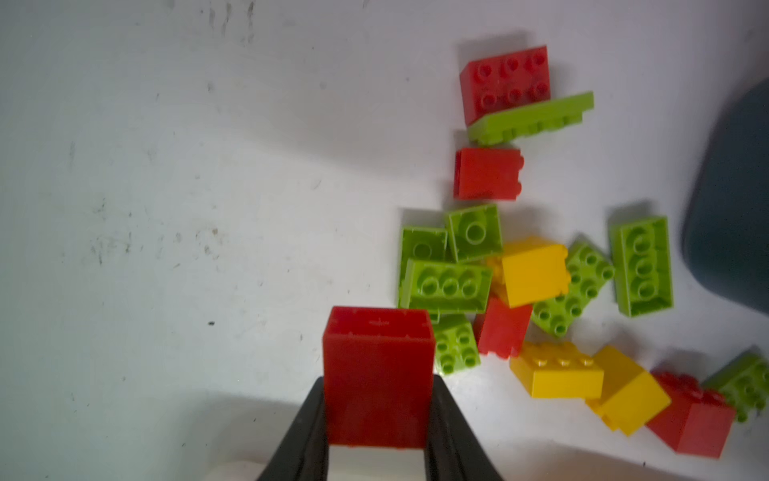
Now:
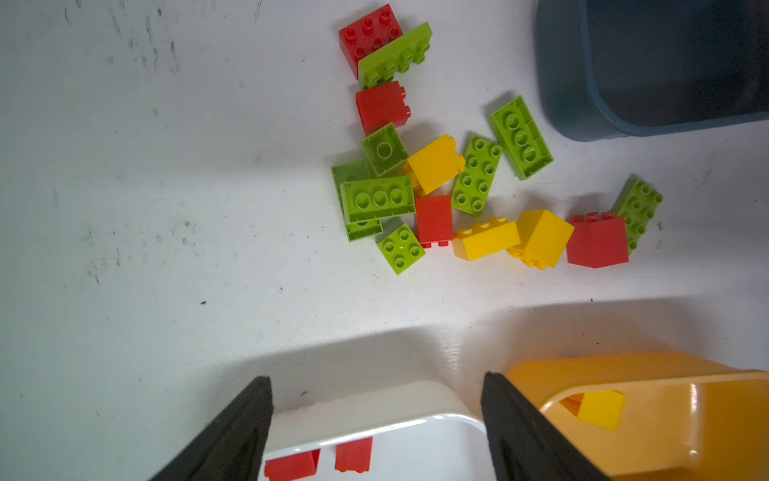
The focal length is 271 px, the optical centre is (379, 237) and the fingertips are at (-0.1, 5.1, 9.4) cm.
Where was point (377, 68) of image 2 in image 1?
[504, 132]
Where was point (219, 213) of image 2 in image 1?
[254, 232]
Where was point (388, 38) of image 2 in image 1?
[530, 92]
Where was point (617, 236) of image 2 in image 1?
[720, 431]
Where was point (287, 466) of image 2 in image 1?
out of view
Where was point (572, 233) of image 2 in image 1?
[665, 407]
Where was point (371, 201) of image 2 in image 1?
[438, 287]
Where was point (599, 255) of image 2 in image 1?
[689, 440]
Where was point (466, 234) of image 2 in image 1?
[538, 365]
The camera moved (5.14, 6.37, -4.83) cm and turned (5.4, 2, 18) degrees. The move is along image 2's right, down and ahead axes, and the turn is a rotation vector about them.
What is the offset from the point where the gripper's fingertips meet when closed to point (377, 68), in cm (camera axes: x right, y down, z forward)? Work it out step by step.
In image 1: (504, 132)
Lens distortion: small
Without the rotation = (504, 132) rotated by (-5.4, -2, -18) degrees = (456, 131)
Parallax in x = 456 - 377 = 79 px
Pixels from centre = 456 - 379 = 77 px
Depth = (focal length * move right - pixels from centre * move ahead) / parallax = (271 * 5.14 - 77 * (-4.83)) / 79 = (1392.94 - (-371.91)) / 79 = 1764.85 / 79 = 22.3 cm
Right of the camera: about -0.1 cm
Down from the camera: about -13.0 cm
From the fingertips = (right, down, depth) - fingertips = (-0.1, -13.0, 22.3) - (-0.1, 5.1, 9.4) = (0.0, -18.1, 12.9) cm
If I closed now, would that point be between the fingertips? no
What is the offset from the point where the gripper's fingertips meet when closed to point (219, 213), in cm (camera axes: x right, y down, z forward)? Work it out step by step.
In image 1: (254, 232)
Lens distortion: small
Without the rotation = (254, 232) rotated by (-5.4, -2, -18) degrees = (250, 299)
Parallax in y = 299 - 213 = 86 px
Pixels from centre = 299 - 237 = 62 px
Depth = (focal length * move down - pixels from centre * move ahead) / parallax = (271 * 6.37 - 62 * (-4.83)) / 86 = (1726.27 - (-299.46)) / 86 = 2025.73 / 86 = 23.6 cm
Right of the camera: about -13.9 cm
Down from the camera: about -1.9 cm
From the fingertips = (right, down, depth) - fingertips = (-13.9, -1.9, 23.6) - (-0.1, 5.1, 9.4) = (-13.8, -7.0, 14.2) cm
If I closed now, would that point be between the fingertips? no
